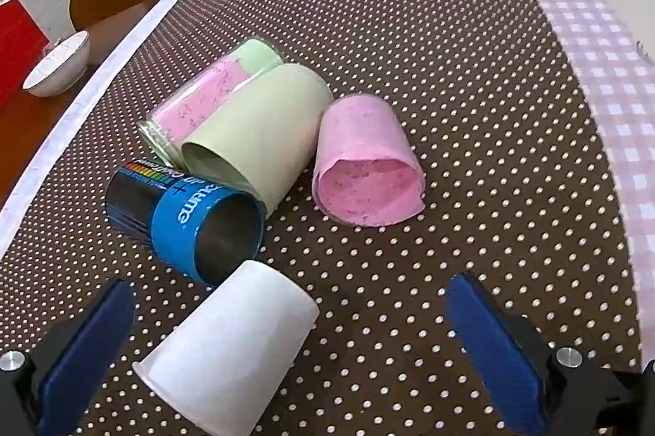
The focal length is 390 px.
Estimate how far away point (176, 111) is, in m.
0.308
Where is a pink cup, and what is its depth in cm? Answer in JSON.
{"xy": [367, 175], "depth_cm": 26.7}
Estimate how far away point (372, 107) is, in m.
0.248
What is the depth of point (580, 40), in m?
0.288
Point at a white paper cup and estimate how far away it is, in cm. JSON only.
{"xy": [223, 364], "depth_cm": 16.5}
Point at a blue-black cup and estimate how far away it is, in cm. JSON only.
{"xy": [205, 226], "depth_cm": 23.1}
